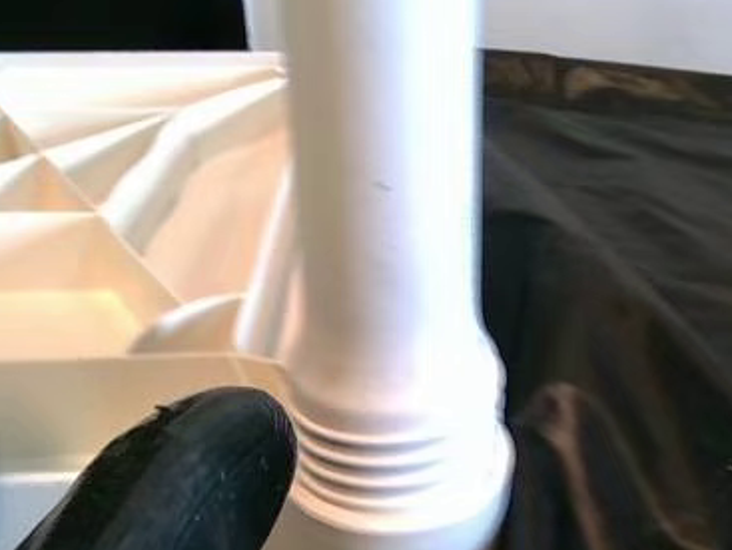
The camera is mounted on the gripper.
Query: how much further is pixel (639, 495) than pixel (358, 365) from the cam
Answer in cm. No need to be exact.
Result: 3 centimeters
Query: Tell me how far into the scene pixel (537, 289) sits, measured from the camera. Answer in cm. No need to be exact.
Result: 26 centimeters
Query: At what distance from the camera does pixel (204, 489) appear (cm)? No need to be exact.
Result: 7 centimeters
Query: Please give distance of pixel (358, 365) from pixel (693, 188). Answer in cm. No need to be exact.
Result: 36 centimeters
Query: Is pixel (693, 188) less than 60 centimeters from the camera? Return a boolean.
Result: true
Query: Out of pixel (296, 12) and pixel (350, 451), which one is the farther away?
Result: pixel (350, 451)
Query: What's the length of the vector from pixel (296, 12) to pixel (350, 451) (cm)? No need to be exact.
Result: 8 centimeters
